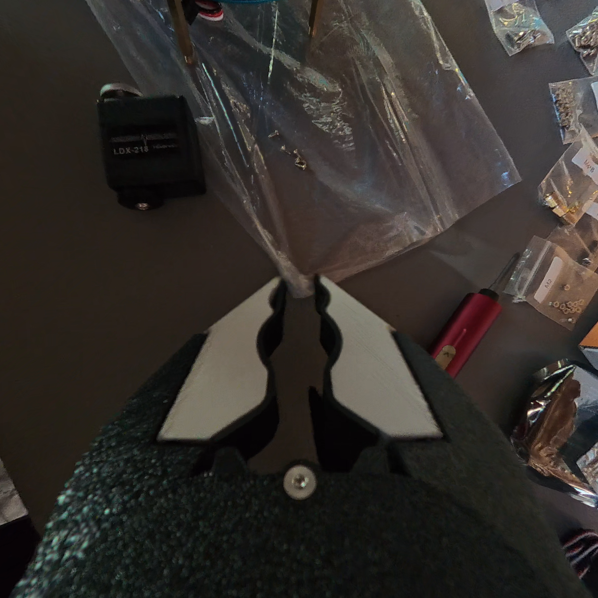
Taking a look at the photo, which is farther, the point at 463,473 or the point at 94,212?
the point at 94,212

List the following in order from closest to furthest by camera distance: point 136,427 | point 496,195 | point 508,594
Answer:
point 508,594
point 136,427
point 496,195

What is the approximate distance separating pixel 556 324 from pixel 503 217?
7.9 centimetres

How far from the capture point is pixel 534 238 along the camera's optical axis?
17.8cm

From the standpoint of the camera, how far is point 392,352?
0.280 feet

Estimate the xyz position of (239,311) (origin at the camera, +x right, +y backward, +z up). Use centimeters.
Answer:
(-2.2, -10.5, -0.5)

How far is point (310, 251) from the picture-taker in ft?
0.522

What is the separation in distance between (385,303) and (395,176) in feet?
0.251

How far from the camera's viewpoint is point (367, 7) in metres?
0.166

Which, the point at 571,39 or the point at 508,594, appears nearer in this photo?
the point at 508,594

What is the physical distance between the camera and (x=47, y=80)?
14.3 cm

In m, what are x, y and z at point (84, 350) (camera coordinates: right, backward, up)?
(-0.110, -0.143, -0.027)

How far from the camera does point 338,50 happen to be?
16.3 cm

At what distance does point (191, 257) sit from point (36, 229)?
0.246 feet

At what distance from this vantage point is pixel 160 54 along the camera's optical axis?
150 millimetres

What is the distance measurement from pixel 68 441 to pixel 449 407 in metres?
0.177

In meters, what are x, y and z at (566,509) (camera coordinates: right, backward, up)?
(0.180, -0.179, -0.142)

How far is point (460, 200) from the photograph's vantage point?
0.566 feet

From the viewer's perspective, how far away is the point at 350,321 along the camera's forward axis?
9.9 centimetres

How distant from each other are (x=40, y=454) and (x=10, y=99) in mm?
176

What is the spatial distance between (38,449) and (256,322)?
0.139 metres

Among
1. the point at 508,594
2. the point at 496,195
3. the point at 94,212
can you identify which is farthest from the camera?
the point at 496,195

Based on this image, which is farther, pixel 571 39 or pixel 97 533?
pixel 571 39
